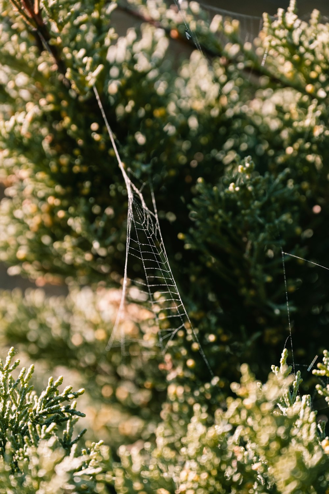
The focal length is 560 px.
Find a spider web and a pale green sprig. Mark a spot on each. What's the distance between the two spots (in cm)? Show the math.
Spider web: pixel (152, 271), depth: about 41.3 cm
Pale green sprig: pixel (288, 391), depth: about 30.2 cm
Gap in the image plane: about 9.6 cm
Depth gap = 41.3 - 30.2 = 11.1 cm
Straight-line distance = sqrt(gap in the image plane^2 + depth gap^2) = sqrt(9.6^2 + 11.1^2) = 14.7 cm
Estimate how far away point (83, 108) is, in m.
0.40
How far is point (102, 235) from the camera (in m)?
0.42
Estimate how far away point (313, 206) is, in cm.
41.4
